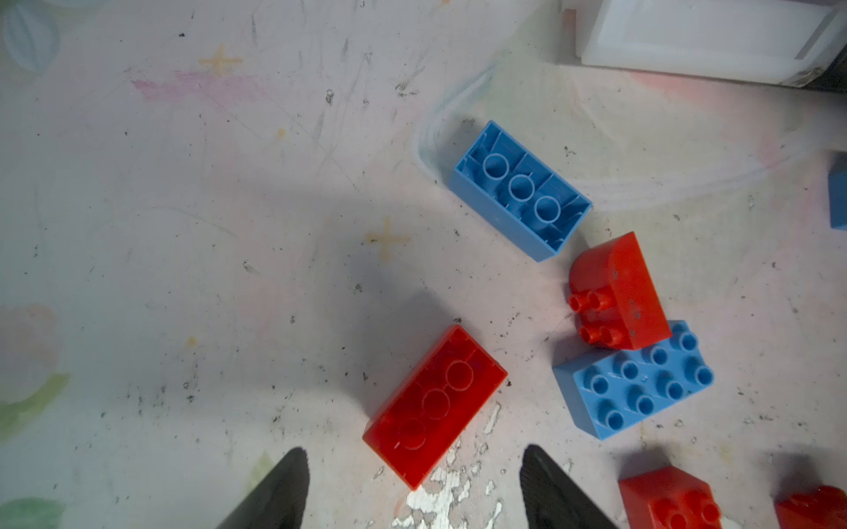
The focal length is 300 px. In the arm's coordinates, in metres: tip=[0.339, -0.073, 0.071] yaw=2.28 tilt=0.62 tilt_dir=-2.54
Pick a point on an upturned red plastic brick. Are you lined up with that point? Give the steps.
Upturned red plastic brick: pixel (436, 406)
Going straight down, the gripper lands at: (408, 416)
Gap right in the picture ≈ 0.012 m
Gap up in the picture ≈ 0.004 m
Picture right, in the arm's axes = (cos(yaw), sin(yaw)) = (cos(2.28), sin(2.28)) = (-0.651, 0.759)
Picture up, in the arm's axes = (-sin(yaw), cos(yaw)) = (-0.759, -0.651)
Move = gap right · picture right + gap up · picture up = 0.012 · (-0.651, 0.759) + 0.004 · (-0.759, -0.651) = (-0.011, 0.007) m
New position = tip + move = (0.339, -0.073) + (-0.011, 0.007) = (0.328, -0.066) m
Distance to move = √((-0.011)² + 0.007²) = 0.013 m
Lined up (within 0.02 m)? 0.013 < 0.02, so yes
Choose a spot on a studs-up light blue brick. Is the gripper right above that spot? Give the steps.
Studs-up light blue brick: pixel (631, 380)
Going straight down, the gripper lands at: (408, 416)
Gap right in the picture ≈ 0.106 m
Gap up in the picture ≈ 0.013 m
Picture right, in the arm's axes = (cos(yaw), sin(yaw)) = (cos(2.28), sin(2.28)) = (-0.651, 0.759)
Picture up, in the arm's axes = (-sin(yaw), cos(yaw)) = (-0.759, -0.651)
Move = gap right · picture right + gap up · picture up = 0.106 · (-0.651, 0.759) + 0.013 · (-0.759, -0.651) = (-0.079, 0.072) m
New position = tip + move = (0.339, -0.073) + (-0.079, 0.072) = (0.260, -0.001) m
Distance to move = √((-0.079)² + 0.072²) = 0.107 m
Lined up (within 0.02 m)? 0.107 ≥ 0.02, so no
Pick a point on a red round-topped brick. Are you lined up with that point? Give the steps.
Red round-topped brick: pixel (617, 292)
Going straight down, the gripper lands at: (408, 416)
Gap right in the picture ≈ 0.096 m
Gap up in the picture ≈ 0.052 m
Picture right, in the arm's axes = (cos(yaw), sin(yaw)) = (cos(2.28), sin(2.28)) = (-0.651, 0.759)
Picture up, in the arm's axes = (-sin(yaw), cos(yaw)) = (-0.759, -0.651)
Move = gap right · picture right + gap up · picture up = 0.096 · (-0.651, 0.759) + 0.052 · (-0.759, -0.651) = (-0.102, 0.039) m
New position = tip + move = (0.339, -0.073) + (-0.102, 0.039) = (0.237, -0.034) m
Distance to move = √((-0.102)² + 0.039²) = 0.109 m
Lined up (within 0.02 m)? 0.109 ≥ 0.02, so no
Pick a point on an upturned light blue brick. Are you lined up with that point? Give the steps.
Upturned light blue brick: pixel (521, 190)
Going straight down, the gripper lands at: (408, 416)
Gap right in the picture ≈ 0.059 m
Gap up in the picture ≈ 0.102 m
Picture right, in the arm's axes = (cos(yaw), sin(yaw)) = (cos(2.28), sin(2.28)) = (-0.651, 0.759)
Picture up, in the arm's axes = (-sin(yaw), cos(yaw)) = (-0.759, -0.651)
Move = gap right · picture right + gap up · picture up = 0.059 · (-0.651, 0.759) + 0.102 · (-0.759, -0.651) = (-0.116, -0.022) m
New position = tip + move = (0.339, -0.073) + (-0.116, -0.022) = (0.223, -0.095) m
Distance to move = √((-0.116)² + (-0.022)²) = 0.118 m
Lined up (within 0.02 m)? 0.118 ≥ 0.02, so no
